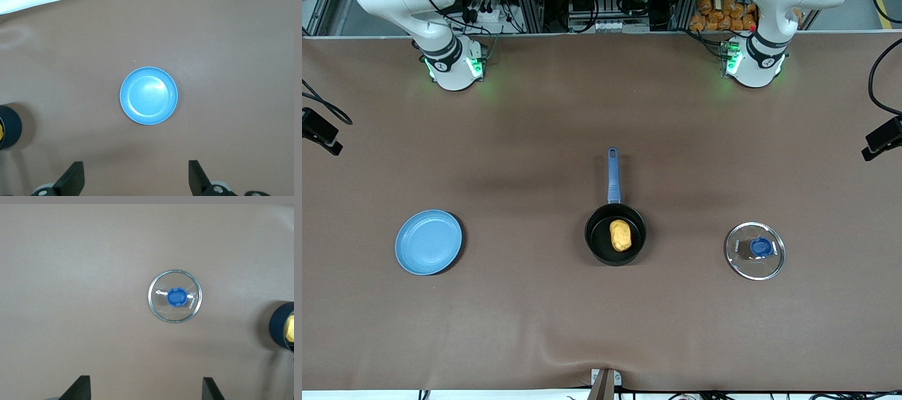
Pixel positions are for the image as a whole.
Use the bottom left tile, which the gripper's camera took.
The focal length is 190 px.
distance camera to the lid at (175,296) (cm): 58
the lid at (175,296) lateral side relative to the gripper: right
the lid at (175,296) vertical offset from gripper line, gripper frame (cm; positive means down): -8
